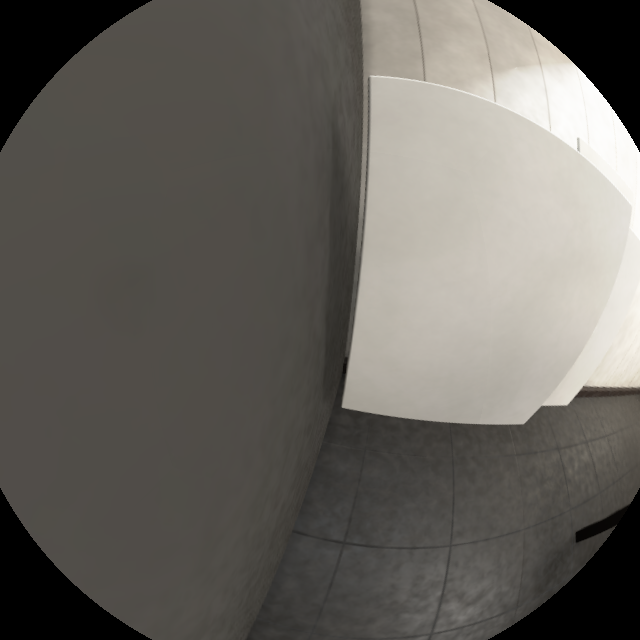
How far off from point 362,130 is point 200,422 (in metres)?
0.856

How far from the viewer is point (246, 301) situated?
136mm

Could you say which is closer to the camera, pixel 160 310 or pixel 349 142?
pixel 160 310

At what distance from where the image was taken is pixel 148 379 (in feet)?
0.217

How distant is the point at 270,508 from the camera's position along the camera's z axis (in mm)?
239

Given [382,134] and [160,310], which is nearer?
[160,310]

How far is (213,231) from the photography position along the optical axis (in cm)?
9.2

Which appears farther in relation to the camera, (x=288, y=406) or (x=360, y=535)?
(x=360, y=535)

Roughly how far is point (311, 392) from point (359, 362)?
0.107 metres

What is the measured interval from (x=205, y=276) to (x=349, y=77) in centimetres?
54.1

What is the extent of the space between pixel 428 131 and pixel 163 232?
29.0cm

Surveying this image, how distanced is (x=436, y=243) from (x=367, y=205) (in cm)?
10.3

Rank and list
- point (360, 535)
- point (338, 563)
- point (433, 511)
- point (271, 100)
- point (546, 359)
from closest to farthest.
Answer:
1. point (271, 100)
2. point (546, 359)
3. point (338, 563)
4. point (360, 535)
5. point (433, 511)

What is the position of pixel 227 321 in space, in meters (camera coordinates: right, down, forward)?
(-0.054, 0.001, 0.118)

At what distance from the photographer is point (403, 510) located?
53.3 centimetres

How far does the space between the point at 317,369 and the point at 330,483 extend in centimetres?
56.1

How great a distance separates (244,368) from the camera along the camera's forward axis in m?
0.145

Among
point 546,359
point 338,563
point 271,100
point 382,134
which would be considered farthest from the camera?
point 338,563

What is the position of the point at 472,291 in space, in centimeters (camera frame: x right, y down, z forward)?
(22.2, -4.1, 26.1)

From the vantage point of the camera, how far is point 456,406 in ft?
1.283

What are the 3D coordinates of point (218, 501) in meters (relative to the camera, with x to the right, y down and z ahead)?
(-0.078, 0.140, 0.113)

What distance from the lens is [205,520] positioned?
9.4cm

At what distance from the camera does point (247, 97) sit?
73 millimetres
